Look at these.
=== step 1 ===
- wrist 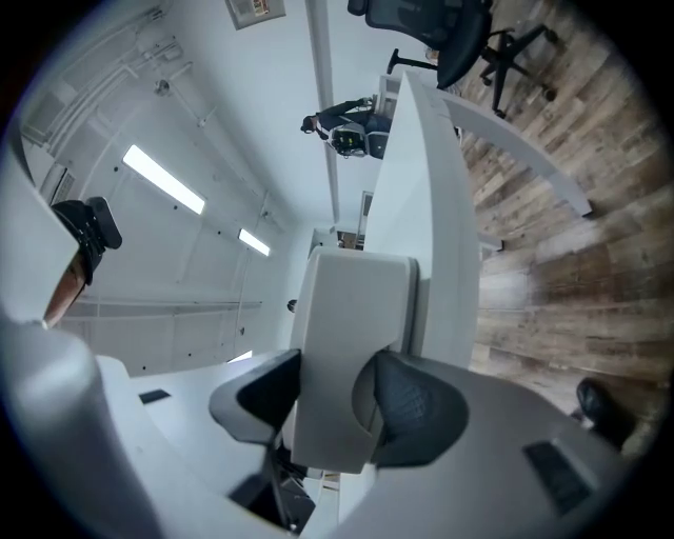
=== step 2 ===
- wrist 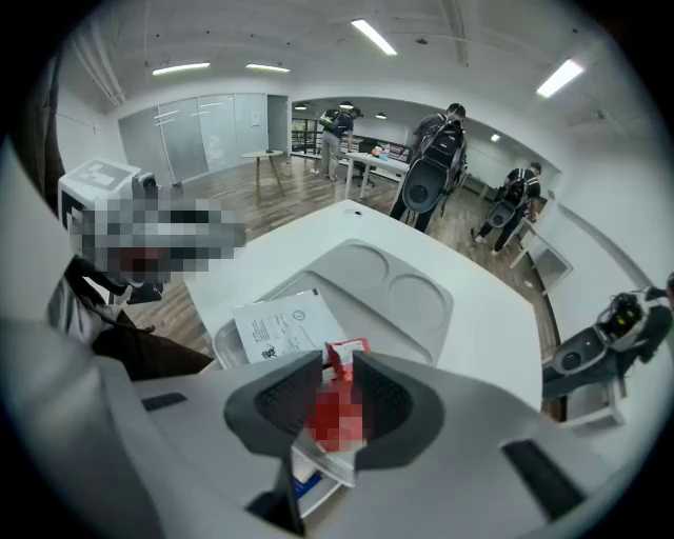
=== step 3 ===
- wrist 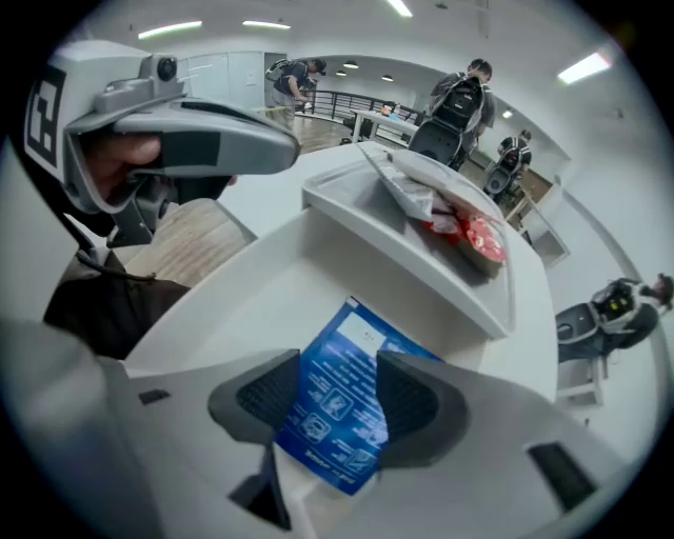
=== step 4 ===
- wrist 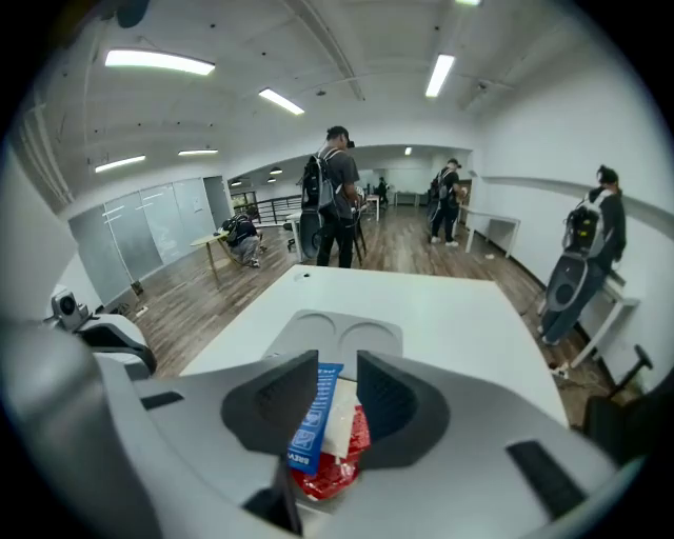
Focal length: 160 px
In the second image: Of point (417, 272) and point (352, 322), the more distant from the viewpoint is point (417, 272).
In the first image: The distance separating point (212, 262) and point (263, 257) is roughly 1.68 metres.
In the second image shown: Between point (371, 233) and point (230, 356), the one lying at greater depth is point (371, 233).
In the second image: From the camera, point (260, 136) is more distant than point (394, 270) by 3.43 metres.
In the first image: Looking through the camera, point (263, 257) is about 4.22 metres away.
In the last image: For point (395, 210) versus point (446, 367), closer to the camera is point (446, 367).
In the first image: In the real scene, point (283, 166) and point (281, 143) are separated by 0.54 metres, point to point.
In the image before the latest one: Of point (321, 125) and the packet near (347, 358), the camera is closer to the packet near (347, 358).
